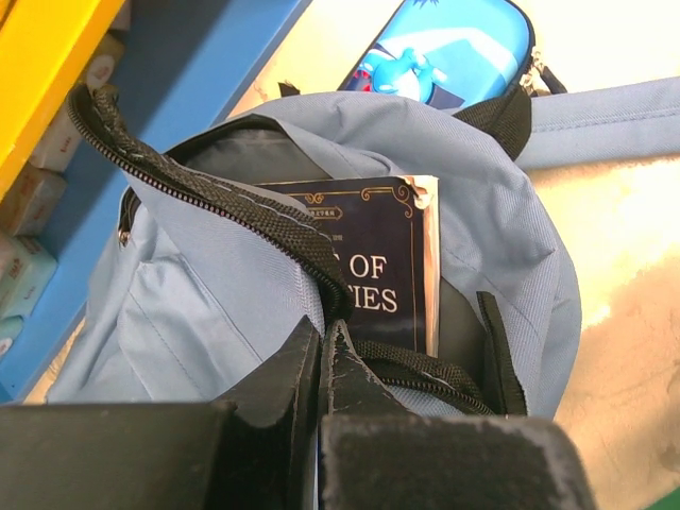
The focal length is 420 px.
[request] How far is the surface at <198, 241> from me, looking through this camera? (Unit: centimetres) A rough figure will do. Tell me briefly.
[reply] About 19 cm.
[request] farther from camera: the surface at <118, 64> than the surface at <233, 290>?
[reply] yes
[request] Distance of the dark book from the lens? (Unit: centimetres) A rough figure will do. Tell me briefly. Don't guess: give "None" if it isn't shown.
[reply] 24 cm or so.
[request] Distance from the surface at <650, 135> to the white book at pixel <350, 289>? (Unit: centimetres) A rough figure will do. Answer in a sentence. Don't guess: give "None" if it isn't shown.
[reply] None
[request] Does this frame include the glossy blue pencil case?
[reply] yes
